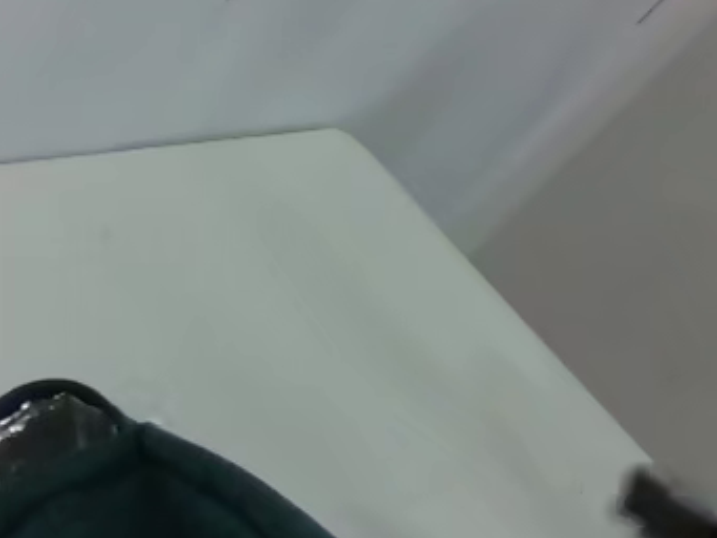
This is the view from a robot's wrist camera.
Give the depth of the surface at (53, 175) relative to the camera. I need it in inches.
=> about 23.3 inches
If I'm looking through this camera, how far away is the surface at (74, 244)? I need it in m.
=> about 0.569 metres
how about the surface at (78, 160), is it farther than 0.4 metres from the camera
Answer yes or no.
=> yes
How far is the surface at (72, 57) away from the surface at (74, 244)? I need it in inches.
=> about 3.3 inches
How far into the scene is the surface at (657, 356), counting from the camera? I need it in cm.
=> about 154.7 centimetres
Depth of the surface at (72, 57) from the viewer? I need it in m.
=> about 0.535 metres
